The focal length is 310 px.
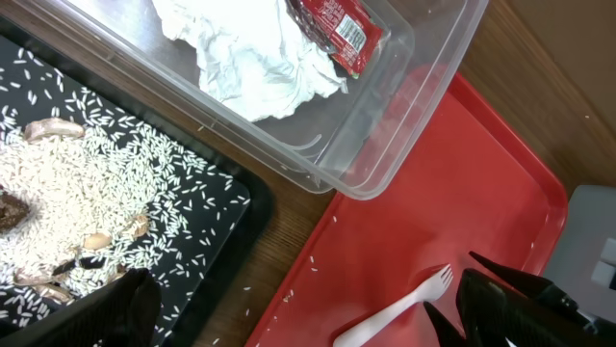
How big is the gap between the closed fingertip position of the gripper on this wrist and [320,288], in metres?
0.214

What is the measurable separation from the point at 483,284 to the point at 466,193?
30.2 cm

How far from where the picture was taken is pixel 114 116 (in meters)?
0.226

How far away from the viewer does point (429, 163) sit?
33.2cm

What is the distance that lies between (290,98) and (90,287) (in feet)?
0.675

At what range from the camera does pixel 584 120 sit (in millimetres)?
424

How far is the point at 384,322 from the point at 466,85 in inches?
10.17

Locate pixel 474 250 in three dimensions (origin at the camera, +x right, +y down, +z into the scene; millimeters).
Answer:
(194, 88, 364)

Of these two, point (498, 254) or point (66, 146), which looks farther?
point (498, 254)

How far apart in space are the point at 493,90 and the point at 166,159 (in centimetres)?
35.6

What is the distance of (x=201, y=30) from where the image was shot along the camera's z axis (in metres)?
0.220

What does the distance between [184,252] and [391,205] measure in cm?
19.8

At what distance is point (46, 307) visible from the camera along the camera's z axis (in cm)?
21.8

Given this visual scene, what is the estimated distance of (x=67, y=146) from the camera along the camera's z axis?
0.707 ft

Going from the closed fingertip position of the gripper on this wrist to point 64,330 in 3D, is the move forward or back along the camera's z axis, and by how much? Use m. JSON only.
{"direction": "back", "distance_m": 0.034}

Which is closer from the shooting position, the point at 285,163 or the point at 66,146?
the point at 66,146

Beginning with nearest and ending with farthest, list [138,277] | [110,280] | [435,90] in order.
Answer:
1. [138,277]
2. [435,90]
3. [110,280]

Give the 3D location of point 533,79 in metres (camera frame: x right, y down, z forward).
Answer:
(0.280, -0.118, 0.384)

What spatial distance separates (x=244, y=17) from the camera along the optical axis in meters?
0.229

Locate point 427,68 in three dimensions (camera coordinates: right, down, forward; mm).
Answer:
(86, -76, 223)

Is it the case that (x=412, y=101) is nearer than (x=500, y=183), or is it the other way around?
(x=412, y=101)

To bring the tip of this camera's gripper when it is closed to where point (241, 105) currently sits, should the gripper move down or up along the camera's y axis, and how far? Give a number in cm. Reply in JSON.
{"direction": "up", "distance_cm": 8.8}

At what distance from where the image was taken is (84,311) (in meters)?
0.066

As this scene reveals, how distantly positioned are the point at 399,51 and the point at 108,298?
0.299 metres

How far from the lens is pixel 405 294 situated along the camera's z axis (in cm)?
33.2

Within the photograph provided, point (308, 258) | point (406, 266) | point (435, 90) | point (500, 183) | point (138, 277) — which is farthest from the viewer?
point (500, 183)

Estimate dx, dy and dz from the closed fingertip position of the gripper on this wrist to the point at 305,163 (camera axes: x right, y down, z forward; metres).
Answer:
(-0.001, -0.040, 0.082)
